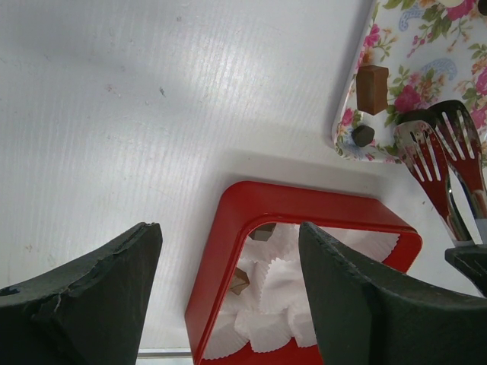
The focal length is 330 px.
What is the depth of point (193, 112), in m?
0.246
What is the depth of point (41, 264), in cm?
27.3
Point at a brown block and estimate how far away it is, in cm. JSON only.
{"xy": [372, 75], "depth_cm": 24.9}
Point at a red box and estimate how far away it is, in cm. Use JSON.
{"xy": [256, 203], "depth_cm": 25.5}
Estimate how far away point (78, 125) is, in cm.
22.8
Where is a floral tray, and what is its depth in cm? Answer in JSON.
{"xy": [450, 55], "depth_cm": 27.6}
